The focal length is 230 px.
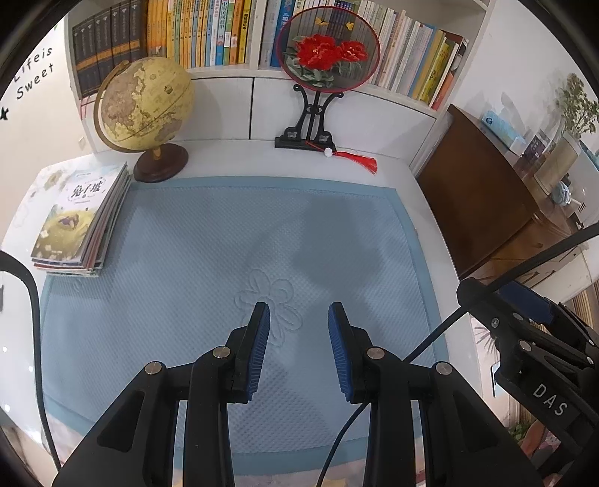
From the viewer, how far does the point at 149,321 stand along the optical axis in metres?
0.260

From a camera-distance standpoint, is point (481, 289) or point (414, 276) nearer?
point (481, 289)

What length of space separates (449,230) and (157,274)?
645mm

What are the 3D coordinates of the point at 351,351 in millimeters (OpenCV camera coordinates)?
(22, 39, 81)

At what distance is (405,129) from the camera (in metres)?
0.500

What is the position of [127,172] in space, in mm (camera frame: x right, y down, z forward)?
(-335, -155, 348)

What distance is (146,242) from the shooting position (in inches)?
12.53

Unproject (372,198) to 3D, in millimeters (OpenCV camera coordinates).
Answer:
(161, -109, 456)

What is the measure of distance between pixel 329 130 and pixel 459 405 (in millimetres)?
574

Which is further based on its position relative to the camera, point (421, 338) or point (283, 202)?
point (283, 202)

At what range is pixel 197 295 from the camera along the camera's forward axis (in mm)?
294

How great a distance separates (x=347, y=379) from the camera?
0.071m

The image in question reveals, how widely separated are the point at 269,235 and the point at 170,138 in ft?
0.900

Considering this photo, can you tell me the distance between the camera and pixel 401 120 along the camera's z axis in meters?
0.479

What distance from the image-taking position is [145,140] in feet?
0.989

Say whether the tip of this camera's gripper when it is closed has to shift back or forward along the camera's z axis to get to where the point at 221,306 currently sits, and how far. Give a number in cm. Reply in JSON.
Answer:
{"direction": "forward", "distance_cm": 16.2}

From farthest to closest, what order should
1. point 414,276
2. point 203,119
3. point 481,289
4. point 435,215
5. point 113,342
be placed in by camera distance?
point 435,215, point 203,119, point 414,276, point 113,342, point 481,289

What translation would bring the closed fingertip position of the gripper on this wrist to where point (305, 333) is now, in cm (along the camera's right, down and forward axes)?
(1.4, 7.5, 16.2)

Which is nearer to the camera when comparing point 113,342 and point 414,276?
point 113,342

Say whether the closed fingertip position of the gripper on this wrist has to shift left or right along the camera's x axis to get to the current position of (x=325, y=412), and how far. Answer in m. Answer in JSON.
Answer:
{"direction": "right", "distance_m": 0.038}

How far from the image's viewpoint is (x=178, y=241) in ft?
1.084

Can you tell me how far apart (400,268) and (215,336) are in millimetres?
313

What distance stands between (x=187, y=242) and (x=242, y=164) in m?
0.221

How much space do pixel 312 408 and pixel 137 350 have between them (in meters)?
0.243

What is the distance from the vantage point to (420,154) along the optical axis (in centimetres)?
56.6

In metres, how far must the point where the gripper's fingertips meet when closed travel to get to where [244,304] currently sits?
0.187

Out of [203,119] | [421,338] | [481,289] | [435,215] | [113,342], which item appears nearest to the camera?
[481,289]
